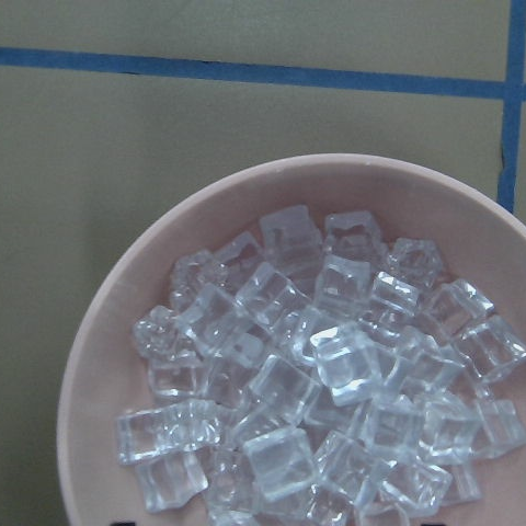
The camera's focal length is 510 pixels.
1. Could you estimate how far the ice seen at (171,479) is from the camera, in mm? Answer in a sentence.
The ice seen at (171,479) appears at a camera distance of 225 millimetres.
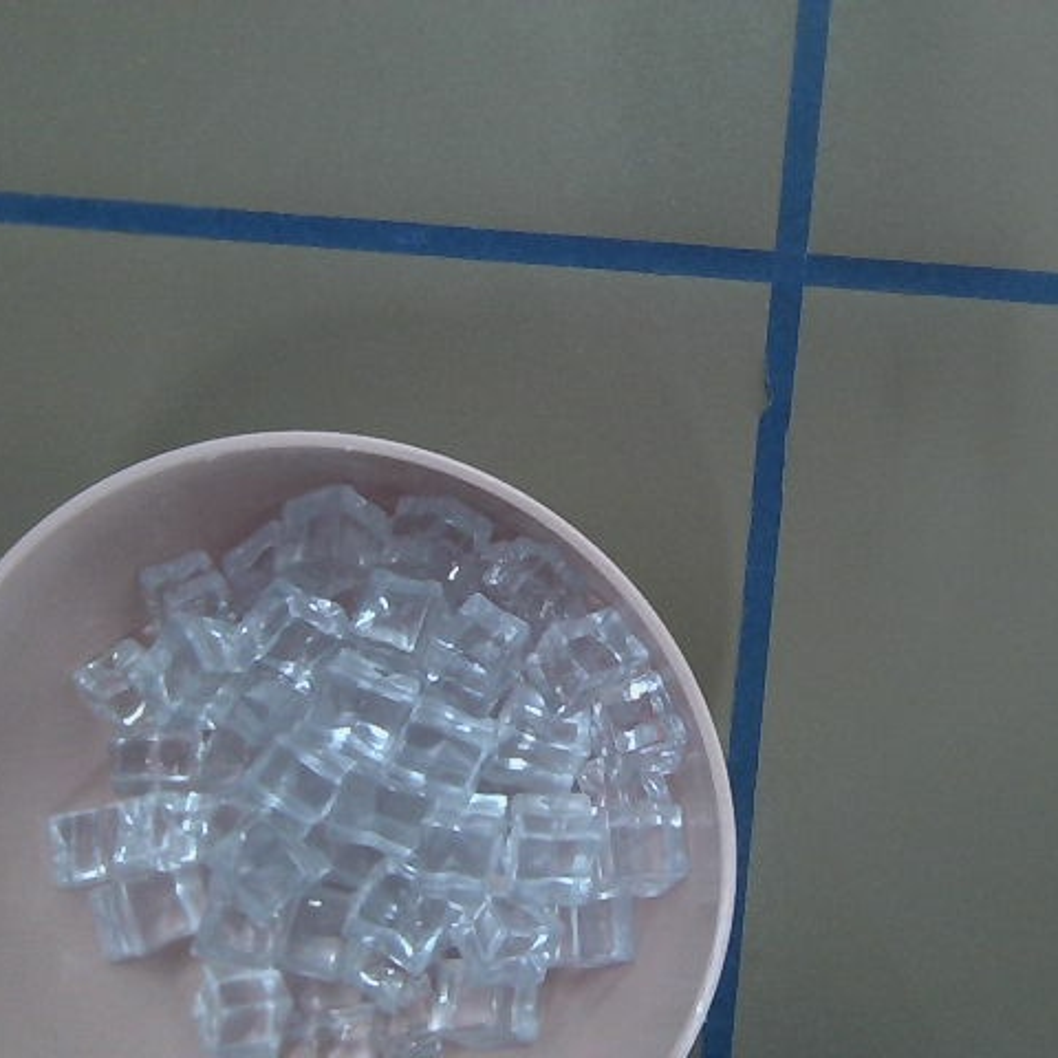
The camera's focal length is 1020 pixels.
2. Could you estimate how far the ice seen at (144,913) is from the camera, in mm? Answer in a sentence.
The ice seen at (144,913) appears at a camera distance of 288 millimetres.
